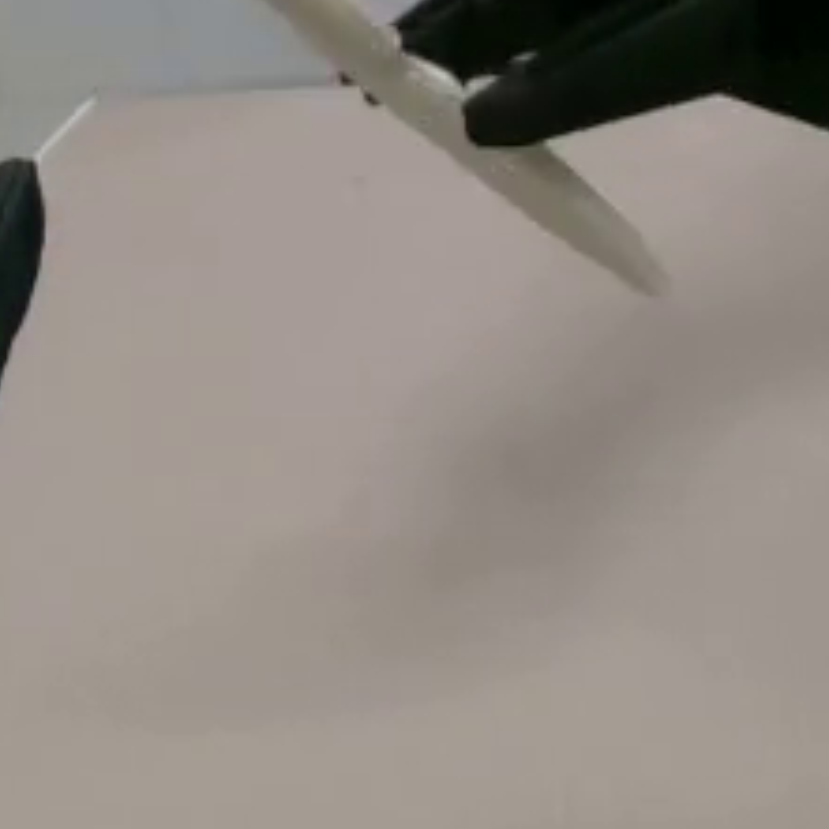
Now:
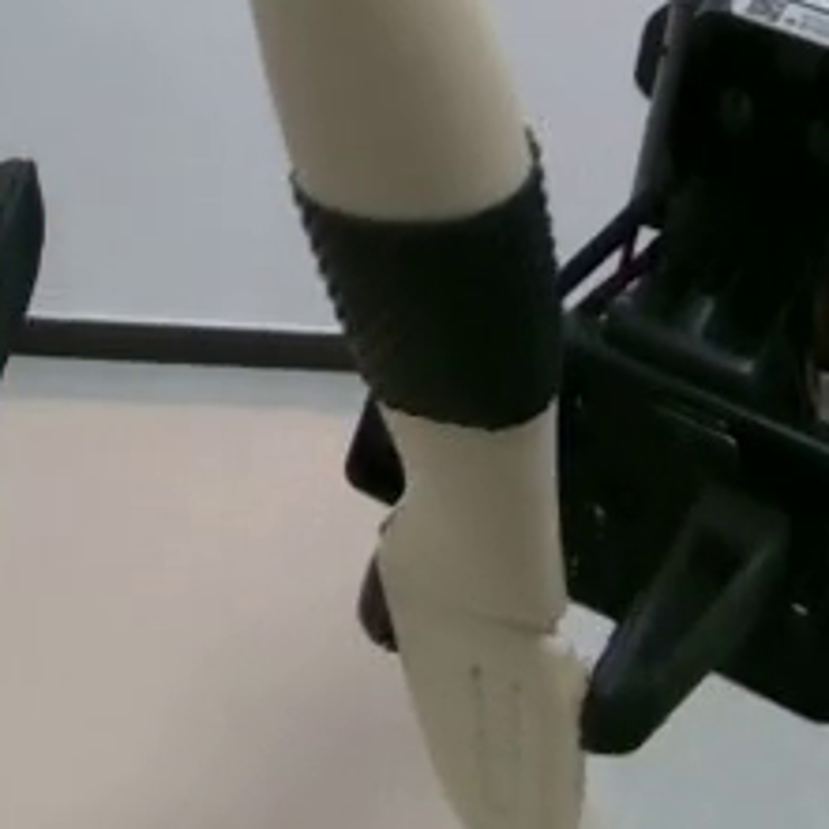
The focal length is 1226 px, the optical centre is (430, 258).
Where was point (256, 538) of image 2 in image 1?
[623, 193]
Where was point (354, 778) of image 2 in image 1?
[704, 368]
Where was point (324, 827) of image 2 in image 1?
[675, 403]
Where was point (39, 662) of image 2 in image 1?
[435, 294]
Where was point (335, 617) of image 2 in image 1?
[694, 251]
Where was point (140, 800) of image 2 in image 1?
[518, 386]
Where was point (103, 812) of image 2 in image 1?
[487, 394]
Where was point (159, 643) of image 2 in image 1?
[535, 278]
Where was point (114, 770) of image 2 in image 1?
[496, 366]
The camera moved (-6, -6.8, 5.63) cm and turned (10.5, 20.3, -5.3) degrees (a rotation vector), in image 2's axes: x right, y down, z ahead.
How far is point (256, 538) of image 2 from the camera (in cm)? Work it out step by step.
Match in image 1: (623, 193)
Lens distortion: small
Without the rotation = (623, 193) rotated by (-10.5, -20.3, 5.3) degrees = (178, 419)
Shift in y = 419 - 538 = -119 px
Pixels from centre = 419 - 258 = 161 px
Depth = (focal length * move down - pixels from centre * move ahead) / shift = (1226 * (-6.8) - 161 * 5.63) / (-119) = (-8336.8 - 906.43) / (-119) = -9243.23 / (-119) = 77.7 cm
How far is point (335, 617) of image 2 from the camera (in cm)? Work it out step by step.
Match in image 1: (694, 251)
Lens distortion: small
Without the rotation = (694, 251) rotated by (-10.5, -20.3, 5.3) degrees = (243, 483)
Shift in y = 483 - 617 = -134 px
Pixels from centre = 483 - 258 = 225 px
Depth = (focal length * move down - pixels from centre * move ahead) / shift = (1226 * (-6.8) - 225 * 5.63) / (-134) = (-8336.8 - 1266.75) / (-134) = -9603.55 / (-134) = 71.7 cm
